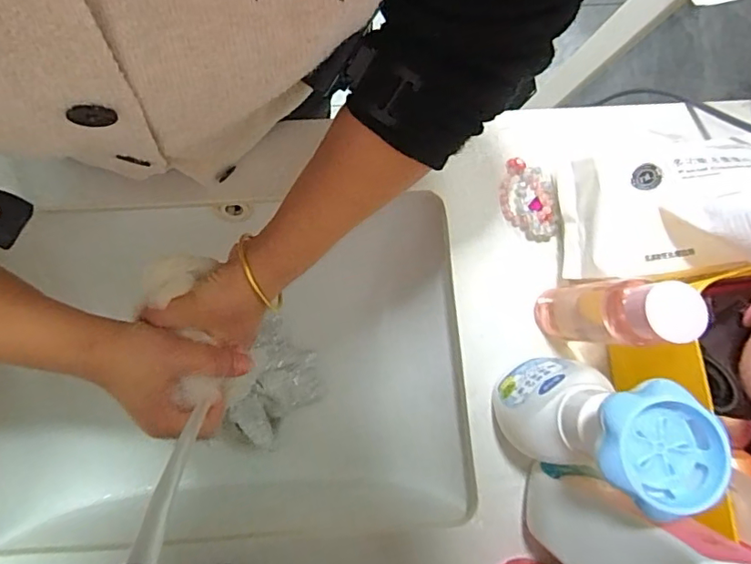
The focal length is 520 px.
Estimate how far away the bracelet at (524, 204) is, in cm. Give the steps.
Edges: (527, 163), (527, 239)
Real size ≈ 7.2 cm
Size in the image = 239 - 163 = 76 px
Depth = focal length * real size / size in the image = 520 * 7.2 / 76 = 49.3 cm
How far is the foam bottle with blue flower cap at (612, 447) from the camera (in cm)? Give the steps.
Edges: (499, 380), (730, 480)
Real size ≈ 17.9 cm
Size in the image = sqrt((730 - 499)^2 + (480 - 380)^2) = 252 px
Depth = focal length * real size / size in the image = 520 * 17.9 / 252 = 36.9 cm
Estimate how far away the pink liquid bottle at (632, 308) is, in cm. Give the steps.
Edges: (533, 312), (708, 312)
Real size ≈ 13.3 cm
Size in the image = 708 - 533 = 175 px
Depth = focal length * real size / size in the image = 520 * 13.3 / 175 = 39.5 cm
